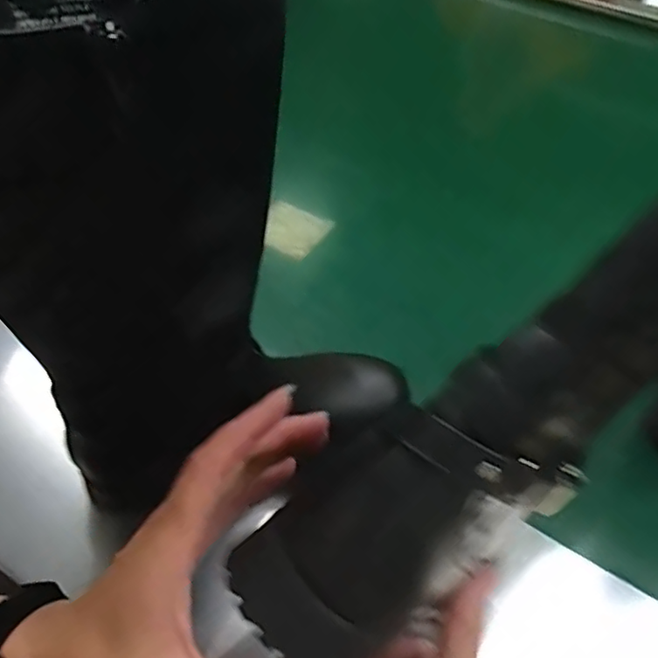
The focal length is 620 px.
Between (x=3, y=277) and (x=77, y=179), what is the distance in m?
0.072

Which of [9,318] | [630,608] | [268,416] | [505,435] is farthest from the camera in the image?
[630,608]

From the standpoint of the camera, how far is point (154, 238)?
0.262 m

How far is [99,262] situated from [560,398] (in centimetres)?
19.5

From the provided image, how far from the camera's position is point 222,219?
28.3 centimetres

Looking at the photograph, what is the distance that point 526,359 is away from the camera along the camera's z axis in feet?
0.717

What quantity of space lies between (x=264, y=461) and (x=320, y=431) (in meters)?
0.030

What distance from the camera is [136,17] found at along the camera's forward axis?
0.643ft

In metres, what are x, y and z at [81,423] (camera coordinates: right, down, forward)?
(-0.153, 0.058, 0.366)

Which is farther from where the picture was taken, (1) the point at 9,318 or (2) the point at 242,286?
(2) the point at 242,286

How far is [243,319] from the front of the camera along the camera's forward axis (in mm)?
358

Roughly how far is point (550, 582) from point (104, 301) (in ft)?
2.191

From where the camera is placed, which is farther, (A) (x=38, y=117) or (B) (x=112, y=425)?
(B) (x=112, y=425)

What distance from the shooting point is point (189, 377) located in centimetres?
36.6

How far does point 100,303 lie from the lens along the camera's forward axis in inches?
11.13

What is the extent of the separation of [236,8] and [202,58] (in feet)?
0.077

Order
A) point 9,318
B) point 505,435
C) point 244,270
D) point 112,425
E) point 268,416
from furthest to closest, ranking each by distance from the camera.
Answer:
point 112,425, point 244,270, point 9,318, point 268,416, point 505,435

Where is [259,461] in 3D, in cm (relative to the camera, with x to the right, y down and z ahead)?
(-3.3, 6.3, 28.7)

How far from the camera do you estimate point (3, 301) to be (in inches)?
10.92

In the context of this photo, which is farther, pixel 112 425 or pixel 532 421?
pixel 112 425

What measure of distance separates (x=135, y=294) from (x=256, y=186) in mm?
77

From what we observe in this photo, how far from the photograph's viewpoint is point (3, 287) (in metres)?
0.271

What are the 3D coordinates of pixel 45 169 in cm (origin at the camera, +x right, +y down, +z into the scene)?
(-10.2, -5.7, 21.6)
